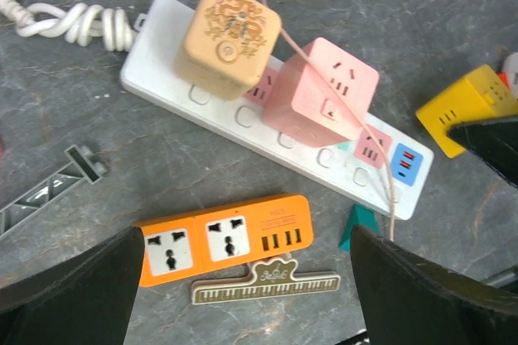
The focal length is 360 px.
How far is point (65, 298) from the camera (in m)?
0.09
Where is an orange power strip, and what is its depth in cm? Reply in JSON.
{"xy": [204, 241], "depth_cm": 29.6}
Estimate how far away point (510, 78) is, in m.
0.41
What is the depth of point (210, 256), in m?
0.30
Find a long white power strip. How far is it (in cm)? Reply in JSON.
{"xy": [331, 165], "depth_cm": 32.7}
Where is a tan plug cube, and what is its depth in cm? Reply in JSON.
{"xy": [233, 31], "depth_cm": 23.4}
